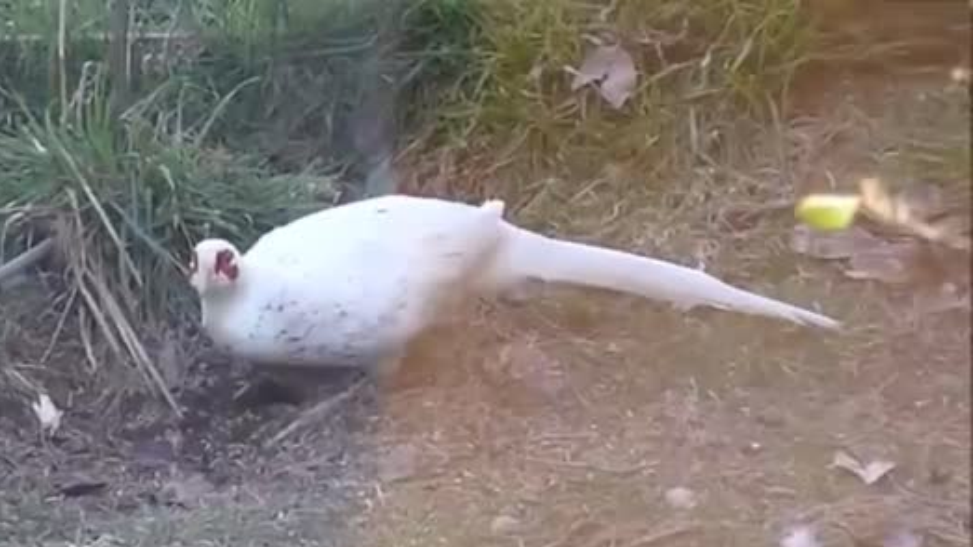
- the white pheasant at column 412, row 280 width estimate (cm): 18
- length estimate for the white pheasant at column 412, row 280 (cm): 71
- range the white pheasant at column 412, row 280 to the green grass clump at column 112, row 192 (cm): 40
